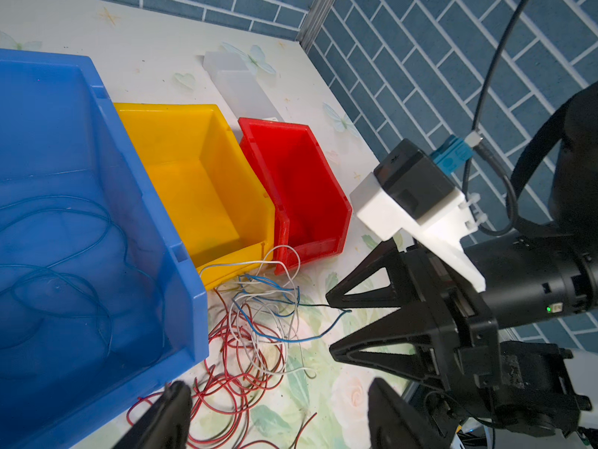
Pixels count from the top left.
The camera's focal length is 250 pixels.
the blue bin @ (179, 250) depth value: 16.2 centimetres
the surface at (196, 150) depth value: 31.9 centimetres
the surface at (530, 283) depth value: 16.2 centimetres
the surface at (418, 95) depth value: 58.5 centimetres
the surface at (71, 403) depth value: 17.1 centimetres
